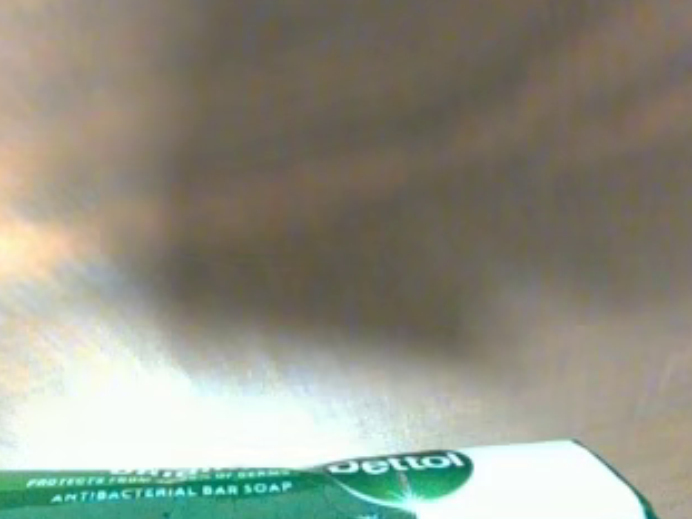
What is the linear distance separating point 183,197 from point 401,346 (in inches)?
2.59

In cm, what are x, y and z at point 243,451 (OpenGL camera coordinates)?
(-2.6, -4.8, -17.9)

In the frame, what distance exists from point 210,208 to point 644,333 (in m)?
0.109

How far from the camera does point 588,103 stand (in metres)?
0.184

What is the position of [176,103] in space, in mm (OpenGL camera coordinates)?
(-43, 39, -179)

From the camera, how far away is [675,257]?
0.185 meters

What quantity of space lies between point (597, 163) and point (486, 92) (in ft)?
0.103

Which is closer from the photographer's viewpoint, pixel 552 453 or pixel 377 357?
pixel 552 453

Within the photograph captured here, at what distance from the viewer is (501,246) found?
7.20 inches

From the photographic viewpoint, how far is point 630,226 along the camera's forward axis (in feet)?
0.606

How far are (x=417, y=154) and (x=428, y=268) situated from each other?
1.09 inches

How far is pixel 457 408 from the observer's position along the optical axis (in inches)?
7.16

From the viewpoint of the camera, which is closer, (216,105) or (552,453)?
(552,453)

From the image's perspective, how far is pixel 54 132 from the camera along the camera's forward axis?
0.581 feet

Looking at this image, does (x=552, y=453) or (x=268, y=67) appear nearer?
(x=552, y=453)

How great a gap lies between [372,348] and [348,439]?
0.93 inches

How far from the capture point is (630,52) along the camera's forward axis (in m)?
0.185

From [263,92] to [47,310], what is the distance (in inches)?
3.07

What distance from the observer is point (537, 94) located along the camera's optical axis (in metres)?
0.184

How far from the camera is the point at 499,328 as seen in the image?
0.599 ft

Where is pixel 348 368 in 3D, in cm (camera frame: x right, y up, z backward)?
(0.0, -2.7, -18.1)
